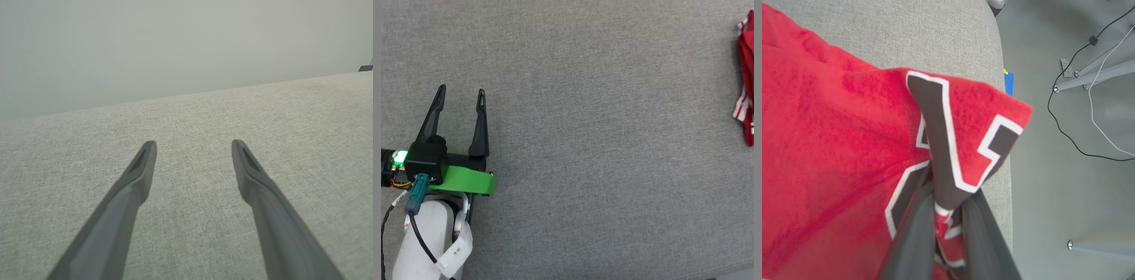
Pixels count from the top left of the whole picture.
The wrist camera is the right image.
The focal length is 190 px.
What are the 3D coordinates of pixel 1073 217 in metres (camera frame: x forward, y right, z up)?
(0.957, 0.620, -0.382)

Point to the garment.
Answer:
[810,155]

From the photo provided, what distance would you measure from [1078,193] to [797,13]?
1.25 metres

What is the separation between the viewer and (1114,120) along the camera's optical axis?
121.4cm

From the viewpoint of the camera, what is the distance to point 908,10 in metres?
0.21

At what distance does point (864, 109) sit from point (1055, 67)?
1.35 metres

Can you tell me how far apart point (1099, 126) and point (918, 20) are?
1314 millimetres

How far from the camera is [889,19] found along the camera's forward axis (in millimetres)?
199

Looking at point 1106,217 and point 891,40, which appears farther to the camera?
point 1106,217

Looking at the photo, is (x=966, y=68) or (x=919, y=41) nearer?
(x=919, y=41)

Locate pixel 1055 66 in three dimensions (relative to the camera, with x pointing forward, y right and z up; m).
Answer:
(1.196, 0.663, 0.457)

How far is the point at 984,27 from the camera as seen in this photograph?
0.28 meters

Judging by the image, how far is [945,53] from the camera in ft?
0.74

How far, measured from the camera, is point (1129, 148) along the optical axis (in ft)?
4.21

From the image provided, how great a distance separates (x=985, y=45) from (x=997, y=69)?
0.124 ft

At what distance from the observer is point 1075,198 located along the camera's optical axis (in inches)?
39.40

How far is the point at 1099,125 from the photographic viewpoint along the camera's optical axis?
1.15 m

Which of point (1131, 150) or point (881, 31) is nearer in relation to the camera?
point (881, 31)
